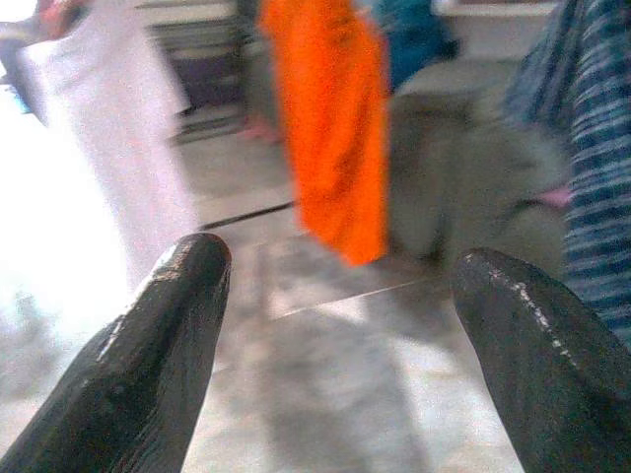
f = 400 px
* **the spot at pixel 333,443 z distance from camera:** 783 millimeters
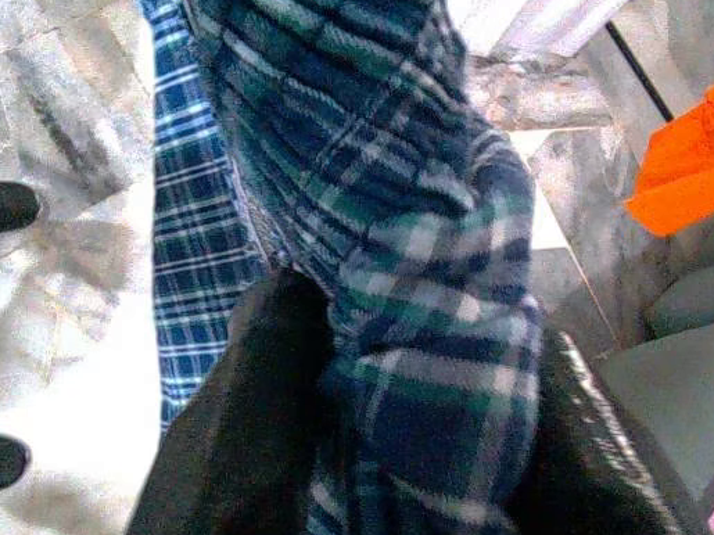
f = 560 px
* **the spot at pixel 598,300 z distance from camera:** 1064 millimeters
